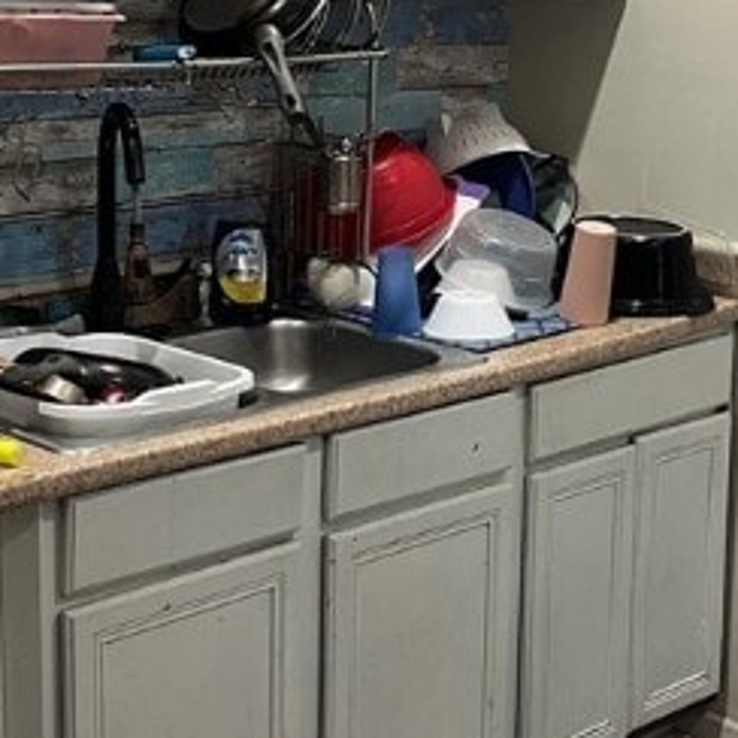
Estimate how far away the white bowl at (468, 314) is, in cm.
291.4
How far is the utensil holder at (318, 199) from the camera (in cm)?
309.2
